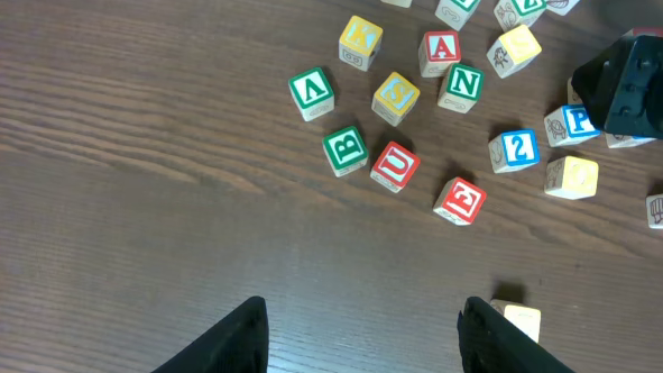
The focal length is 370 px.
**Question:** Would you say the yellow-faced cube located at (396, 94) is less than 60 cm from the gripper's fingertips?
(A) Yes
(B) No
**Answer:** A

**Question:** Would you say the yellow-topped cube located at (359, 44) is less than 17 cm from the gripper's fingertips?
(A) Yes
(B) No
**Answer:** B

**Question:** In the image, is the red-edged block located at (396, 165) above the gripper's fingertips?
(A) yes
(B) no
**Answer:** A

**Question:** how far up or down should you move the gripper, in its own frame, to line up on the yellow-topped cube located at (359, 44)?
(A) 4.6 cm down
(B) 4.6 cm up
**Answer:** B

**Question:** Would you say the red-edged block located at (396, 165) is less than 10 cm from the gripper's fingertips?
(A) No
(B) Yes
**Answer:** A

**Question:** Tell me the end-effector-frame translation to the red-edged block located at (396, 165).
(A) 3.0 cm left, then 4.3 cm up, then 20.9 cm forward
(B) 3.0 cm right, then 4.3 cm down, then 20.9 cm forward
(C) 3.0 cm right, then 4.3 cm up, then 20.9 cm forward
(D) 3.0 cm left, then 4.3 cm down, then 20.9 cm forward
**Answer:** B

